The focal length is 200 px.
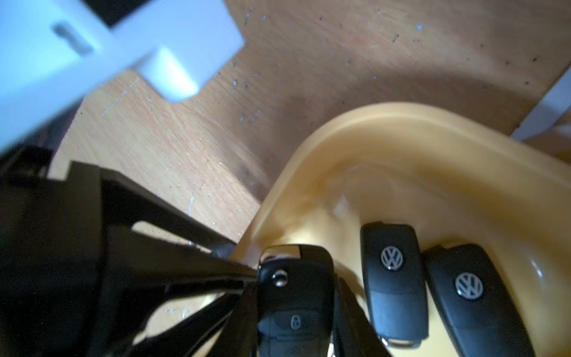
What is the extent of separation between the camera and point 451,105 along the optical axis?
0.432 ft

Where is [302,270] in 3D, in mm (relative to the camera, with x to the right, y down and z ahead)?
(6, 34, 79)

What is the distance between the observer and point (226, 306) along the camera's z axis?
0.312 ft

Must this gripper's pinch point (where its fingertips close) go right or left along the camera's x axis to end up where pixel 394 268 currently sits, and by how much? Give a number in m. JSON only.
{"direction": "right", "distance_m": 0.062}

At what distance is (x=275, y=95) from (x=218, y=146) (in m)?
0.071

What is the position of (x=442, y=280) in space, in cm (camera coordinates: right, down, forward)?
(8.5, 5.3, 11.0)

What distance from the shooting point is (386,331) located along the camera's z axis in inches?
4.62

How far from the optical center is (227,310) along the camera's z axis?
9.5cm

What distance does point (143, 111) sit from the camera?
0.764 ft

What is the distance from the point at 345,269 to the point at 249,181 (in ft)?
0.334

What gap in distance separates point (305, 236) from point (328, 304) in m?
0.075

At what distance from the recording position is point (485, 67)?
0.127 meters

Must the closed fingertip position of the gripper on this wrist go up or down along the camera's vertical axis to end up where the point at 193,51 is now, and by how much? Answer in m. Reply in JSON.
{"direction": "up", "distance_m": 0.084}

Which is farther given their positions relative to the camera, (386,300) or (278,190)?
(386,300)

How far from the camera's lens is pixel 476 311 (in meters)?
0.104

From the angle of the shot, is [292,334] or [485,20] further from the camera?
[485,20]

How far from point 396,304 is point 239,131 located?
168 millimetres

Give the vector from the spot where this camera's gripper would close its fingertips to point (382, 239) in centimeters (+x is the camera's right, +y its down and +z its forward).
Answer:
(5.6, -1.5, 2.6)

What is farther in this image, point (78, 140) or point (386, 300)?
point (78, 140)

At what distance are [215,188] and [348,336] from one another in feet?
0.525

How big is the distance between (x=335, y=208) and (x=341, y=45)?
0.121m

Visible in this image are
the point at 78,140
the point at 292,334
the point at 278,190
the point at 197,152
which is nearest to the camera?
the point at 292,334

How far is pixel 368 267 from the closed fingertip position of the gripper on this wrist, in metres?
0.055

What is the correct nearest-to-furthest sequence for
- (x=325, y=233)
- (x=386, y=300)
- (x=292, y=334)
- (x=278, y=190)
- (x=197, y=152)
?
(x=292, y=334) < (x=278, y=190) < (x=386, y=300) < (x=325, y=233) < (x=197, y=152)

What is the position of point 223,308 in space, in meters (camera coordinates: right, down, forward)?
(-0.031, 0.058, 0.094)

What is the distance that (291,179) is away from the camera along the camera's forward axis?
9.7cm

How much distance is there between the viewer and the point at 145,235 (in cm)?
6.1
